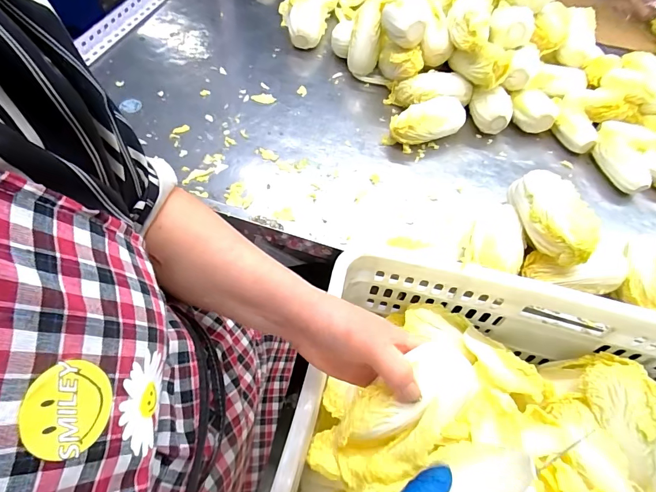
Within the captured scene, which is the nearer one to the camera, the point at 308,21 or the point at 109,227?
the point at 109,227

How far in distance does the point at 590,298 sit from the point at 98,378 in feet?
1.679

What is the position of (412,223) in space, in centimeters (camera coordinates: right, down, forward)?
(13.8, -3.7, 63.3)

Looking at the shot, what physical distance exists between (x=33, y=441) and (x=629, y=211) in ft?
2.807

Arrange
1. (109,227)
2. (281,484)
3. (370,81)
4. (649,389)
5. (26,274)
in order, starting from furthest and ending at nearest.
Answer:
(370,81) > (649,389) > (281,484) > (109,227) > (26,274)

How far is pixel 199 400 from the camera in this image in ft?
1.021

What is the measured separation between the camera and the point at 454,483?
27.8cm

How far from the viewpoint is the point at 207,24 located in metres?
0.933

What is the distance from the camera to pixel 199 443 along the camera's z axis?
0.292m

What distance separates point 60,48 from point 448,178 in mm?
606

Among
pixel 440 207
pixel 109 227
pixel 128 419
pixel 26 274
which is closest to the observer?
pixel 26 274

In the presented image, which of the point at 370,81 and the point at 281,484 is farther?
the point at 370,81

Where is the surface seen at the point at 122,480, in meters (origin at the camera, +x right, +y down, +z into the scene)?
(-0.102, 0.116, 0.192)

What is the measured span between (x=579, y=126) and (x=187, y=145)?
744 millimetres

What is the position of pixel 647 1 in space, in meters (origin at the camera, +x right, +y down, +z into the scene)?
(0.841, -0.645, 1.024)

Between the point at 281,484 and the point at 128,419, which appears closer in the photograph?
the point at 128,419

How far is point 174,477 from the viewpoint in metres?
0.282

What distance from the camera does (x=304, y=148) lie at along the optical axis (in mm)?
708

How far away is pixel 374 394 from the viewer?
0.301m

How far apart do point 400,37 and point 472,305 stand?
1.646 ft

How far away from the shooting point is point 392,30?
0.725 metres

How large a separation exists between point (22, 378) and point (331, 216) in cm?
50.4

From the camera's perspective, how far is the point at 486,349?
551mm
